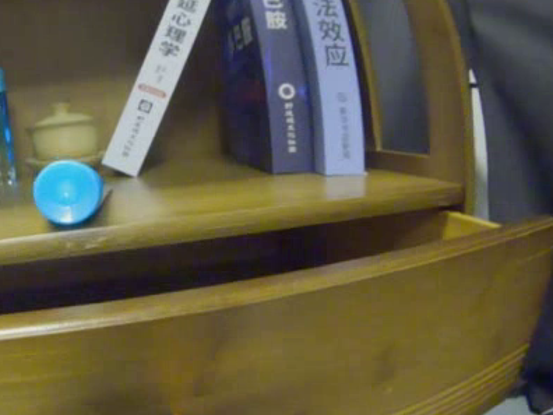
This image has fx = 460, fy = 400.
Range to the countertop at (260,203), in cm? 25.7 centimeters
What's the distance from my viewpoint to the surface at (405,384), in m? 0.203 meters
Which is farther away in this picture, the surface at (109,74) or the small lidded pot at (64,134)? the surface at (109,74)
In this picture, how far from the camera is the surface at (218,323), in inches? 5.7 inches
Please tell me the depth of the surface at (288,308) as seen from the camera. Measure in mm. 158 millimeters
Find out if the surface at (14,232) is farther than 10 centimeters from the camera yes
